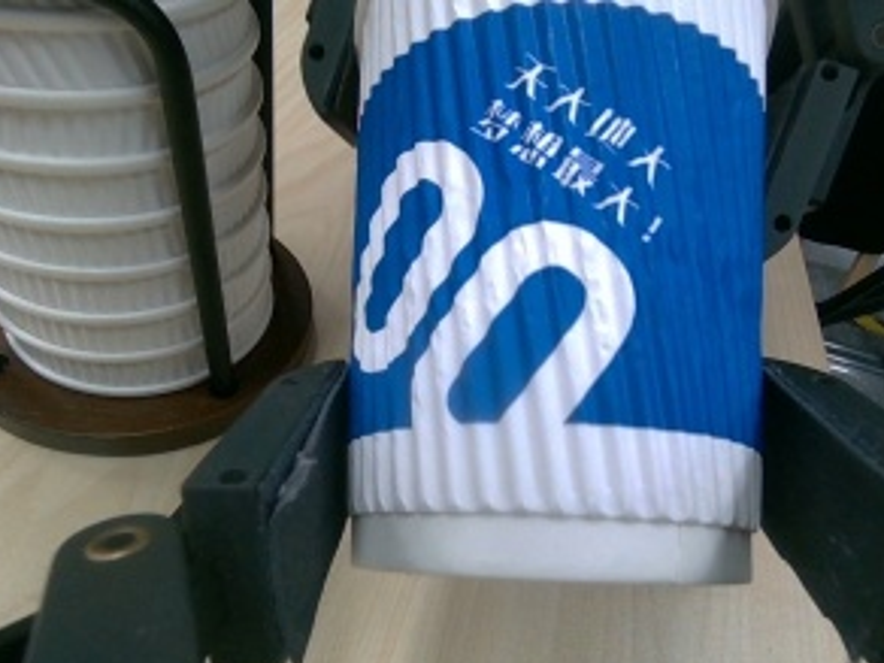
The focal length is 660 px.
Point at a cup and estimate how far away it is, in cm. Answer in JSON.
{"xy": [561, 231], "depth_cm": 7.0}
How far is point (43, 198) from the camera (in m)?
0.14
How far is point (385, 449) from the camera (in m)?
0.07
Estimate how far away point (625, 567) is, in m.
0.07
